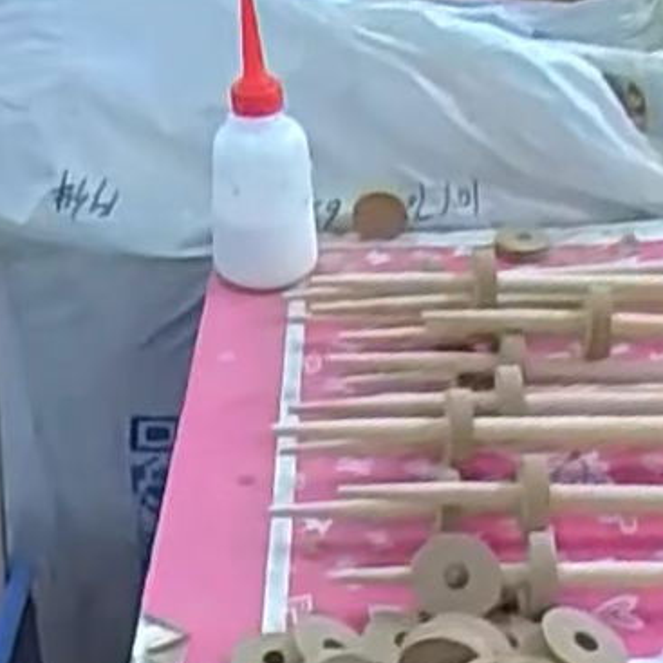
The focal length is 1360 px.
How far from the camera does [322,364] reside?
0.730 meters

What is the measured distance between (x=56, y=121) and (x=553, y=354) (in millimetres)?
393

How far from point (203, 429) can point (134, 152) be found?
28.5 cm

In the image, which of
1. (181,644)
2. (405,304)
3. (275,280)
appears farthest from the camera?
(275,280)

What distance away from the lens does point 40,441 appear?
1.045 metres

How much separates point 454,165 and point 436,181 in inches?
1.10

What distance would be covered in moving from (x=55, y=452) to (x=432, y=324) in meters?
0.457

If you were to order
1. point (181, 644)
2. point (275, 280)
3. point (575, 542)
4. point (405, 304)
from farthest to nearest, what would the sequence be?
point (275, 280) > point (405, 304) > point (575, 542) > point (181, 644)

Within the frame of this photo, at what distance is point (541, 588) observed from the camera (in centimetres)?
54.6

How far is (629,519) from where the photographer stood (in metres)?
0.599

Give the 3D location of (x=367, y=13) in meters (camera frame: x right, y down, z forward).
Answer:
(0.022, -0.196, 0.841)

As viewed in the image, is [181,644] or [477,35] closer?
[181,644]

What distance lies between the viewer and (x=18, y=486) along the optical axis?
1110 mm

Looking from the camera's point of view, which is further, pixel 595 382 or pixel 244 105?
pixel 244 105

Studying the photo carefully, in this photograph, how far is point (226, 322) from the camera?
0.779m

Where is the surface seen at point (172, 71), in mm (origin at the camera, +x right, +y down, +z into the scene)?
(-103, -169, 877)

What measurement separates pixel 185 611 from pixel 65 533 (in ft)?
1.915

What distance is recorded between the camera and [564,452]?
64.0 cm

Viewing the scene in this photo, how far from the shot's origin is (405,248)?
2.794ft

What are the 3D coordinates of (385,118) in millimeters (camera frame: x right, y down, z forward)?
(34, -135, 867)

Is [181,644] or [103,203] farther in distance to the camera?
[103,203]

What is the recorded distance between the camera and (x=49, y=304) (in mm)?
928

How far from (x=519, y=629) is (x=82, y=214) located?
17.34 inches
